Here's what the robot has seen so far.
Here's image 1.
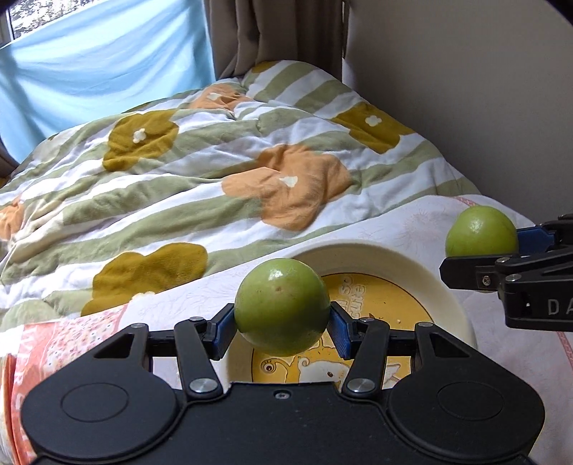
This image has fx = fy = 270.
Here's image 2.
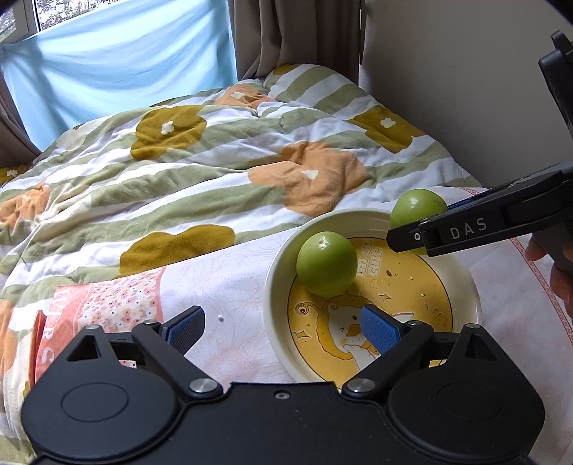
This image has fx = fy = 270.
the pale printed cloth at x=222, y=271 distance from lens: 11 inches
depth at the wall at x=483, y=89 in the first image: 21 inches
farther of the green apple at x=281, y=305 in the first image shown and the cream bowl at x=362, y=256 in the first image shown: the cream bowl
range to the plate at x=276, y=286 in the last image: 9 inches
